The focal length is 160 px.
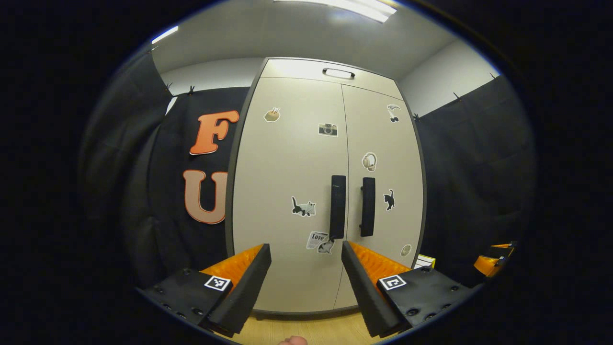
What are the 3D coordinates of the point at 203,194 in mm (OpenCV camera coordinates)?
(-510, 119, 642)

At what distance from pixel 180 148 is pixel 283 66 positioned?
0.724 meters

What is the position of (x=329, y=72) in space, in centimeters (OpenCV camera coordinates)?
(8.1, -38.1, 39.7)

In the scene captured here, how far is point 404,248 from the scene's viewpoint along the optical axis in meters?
0.351

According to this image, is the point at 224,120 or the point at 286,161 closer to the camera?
the point at 286,161

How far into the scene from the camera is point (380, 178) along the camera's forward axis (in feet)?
1.222

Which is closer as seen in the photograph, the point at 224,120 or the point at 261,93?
the point at 261,93

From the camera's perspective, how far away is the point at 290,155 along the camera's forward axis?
0.358 meters

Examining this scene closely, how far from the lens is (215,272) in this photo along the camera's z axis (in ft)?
0.245

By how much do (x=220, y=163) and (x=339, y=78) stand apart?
26.17 inches

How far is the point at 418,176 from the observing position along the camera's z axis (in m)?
0.382

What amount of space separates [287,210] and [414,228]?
0.392 metres

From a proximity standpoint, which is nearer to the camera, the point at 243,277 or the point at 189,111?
the point at 243,277

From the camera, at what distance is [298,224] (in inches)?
13.19

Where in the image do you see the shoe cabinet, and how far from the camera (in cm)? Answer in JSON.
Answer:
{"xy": [287, 191], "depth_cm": 34.5}

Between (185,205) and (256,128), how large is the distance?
2.158 ft

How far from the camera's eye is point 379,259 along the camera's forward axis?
97 mm

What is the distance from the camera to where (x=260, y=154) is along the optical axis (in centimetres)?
35.1
